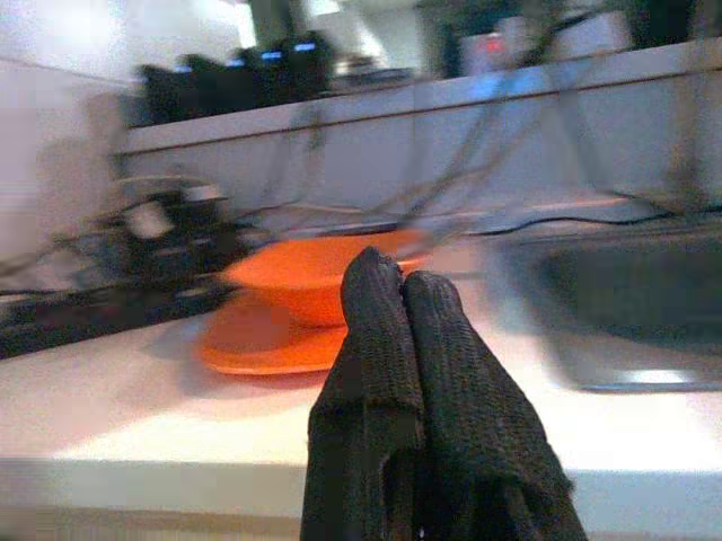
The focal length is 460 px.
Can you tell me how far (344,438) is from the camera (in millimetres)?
61

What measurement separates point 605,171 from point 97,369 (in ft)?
2.136

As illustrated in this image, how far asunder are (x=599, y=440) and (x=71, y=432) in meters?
0.313

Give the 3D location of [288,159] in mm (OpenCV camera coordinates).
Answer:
(-119, -176, 709)

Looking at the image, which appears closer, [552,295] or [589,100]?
[552,295]

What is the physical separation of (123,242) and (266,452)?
1.753ft

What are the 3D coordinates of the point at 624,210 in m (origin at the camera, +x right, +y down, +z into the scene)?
(0.359, -0.087, 0.629)

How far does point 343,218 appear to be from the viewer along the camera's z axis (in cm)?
70.9

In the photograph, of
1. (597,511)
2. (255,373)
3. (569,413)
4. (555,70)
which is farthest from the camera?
(555,70)

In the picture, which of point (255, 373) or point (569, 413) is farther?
point (255, 373)

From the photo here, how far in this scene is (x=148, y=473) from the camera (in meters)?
0.253

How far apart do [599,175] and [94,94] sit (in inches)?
31.68

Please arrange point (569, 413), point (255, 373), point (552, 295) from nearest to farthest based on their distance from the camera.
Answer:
point (569, 413) < point (255, 373) < point (552, 295)

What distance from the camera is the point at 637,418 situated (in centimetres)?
23.1

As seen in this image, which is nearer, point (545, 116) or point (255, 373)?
point (255, 373)

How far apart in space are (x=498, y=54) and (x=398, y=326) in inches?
26.82

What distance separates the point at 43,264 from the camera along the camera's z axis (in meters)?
0.627

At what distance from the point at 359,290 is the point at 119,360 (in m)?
0.390

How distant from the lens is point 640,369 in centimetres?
27.0

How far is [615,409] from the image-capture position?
24.0cm

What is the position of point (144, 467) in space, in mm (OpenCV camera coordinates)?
(-122, 108, 253)

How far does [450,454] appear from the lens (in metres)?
0.056

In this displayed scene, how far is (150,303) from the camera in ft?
1.598
